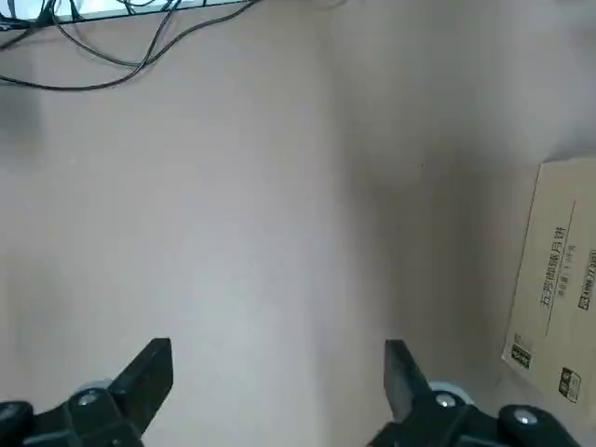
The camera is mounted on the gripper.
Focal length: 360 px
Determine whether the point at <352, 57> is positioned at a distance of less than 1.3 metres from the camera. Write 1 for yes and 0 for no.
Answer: 1
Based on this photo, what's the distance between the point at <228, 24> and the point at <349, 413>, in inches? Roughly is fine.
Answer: 27 inches
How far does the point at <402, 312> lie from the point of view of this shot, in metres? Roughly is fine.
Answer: 0.61 metres
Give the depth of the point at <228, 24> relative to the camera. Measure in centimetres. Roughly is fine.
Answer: 59 centimetres
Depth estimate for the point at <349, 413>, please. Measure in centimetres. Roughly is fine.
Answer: 63 centimetres
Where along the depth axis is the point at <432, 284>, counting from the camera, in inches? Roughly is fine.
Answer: 24 inches
